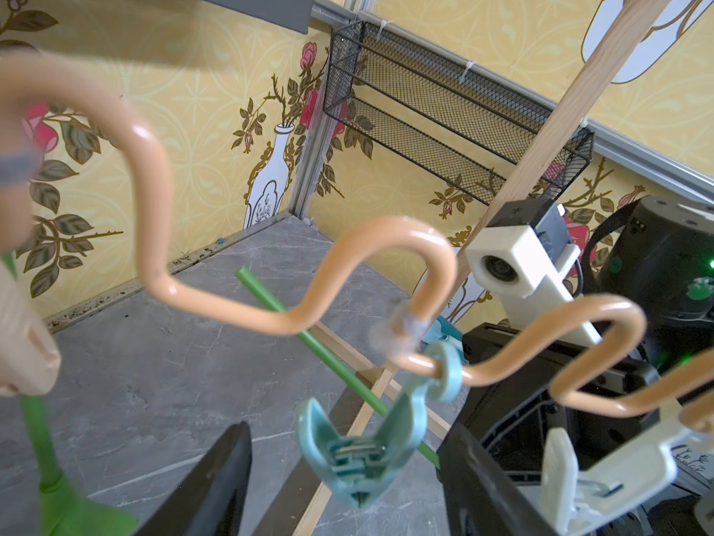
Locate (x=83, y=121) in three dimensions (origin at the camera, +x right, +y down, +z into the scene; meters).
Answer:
(-0.289, -0.145, 0.314)

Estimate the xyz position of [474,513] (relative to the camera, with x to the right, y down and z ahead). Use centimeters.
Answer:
(2.7, 5.3, 7.5)

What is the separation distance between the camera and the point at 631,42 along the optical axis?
0.24m

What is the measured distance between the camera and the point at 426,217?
27.85 inches

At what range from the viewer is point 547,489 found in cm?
12.5

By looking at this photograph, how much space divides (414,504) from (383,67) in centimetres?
66.6

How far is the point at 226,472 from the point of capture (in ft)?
0.25

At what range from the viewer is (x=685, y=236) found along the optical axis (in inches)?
7.00

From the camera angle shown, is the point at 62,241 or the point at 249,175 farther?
the point at 249,175

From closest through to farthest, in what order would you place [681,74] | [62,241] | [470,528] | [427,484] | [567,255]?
[470,528]
[567,255]
[62,241]
[427,484]
[681,74]

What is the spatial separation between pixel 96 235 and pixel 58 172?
9.4 centimetres

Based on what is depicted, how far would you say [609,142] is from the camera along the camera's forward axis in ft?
1.68

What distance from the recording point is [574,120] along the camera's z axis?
0.28m

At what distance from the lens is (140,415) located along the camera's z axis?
0.34m

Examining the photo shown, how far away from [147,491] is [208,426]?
0.251 feet

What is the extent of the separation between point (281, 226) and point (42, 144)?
17.36 inches

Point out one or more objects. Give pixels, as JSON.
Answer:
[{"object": "clothes hanger", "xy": [154, 201]}, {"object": "teal peg", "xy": [353, 465]}]

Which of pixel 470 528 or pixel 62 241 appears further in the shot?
pixel 62 241
